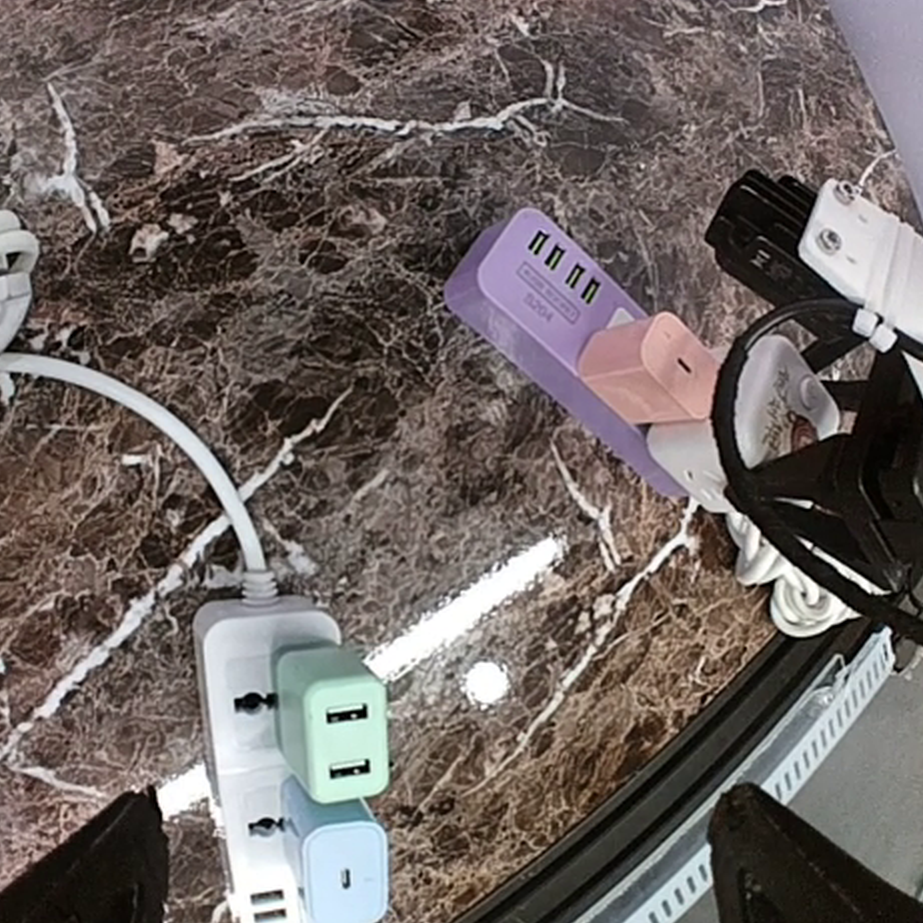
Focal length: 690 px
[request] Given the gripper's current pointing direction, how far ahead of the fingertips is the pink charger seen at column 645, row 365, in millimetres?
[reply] 176 mm
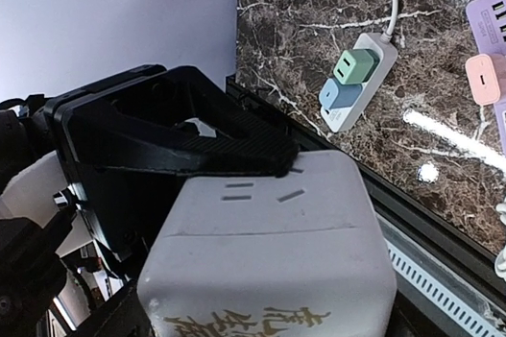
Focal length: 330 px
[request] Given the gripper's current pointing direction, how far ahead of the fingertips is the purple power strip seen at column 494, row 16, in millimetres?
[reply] 202 mm
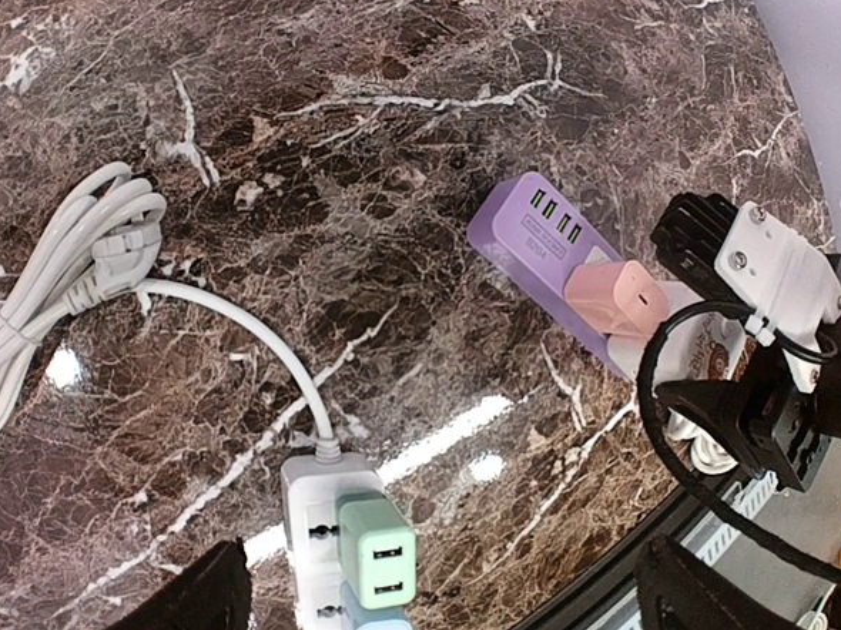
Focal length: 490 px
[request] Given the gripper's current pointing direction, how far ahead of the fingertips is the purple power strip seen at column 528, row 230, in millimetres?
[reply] 194 mm
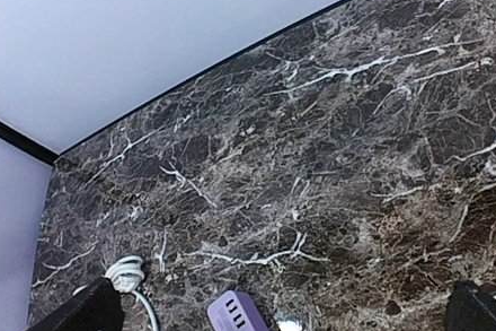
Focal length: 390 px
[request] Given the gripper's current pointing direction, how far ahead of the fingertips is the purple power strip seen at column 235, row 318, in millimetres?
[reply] 196 mm
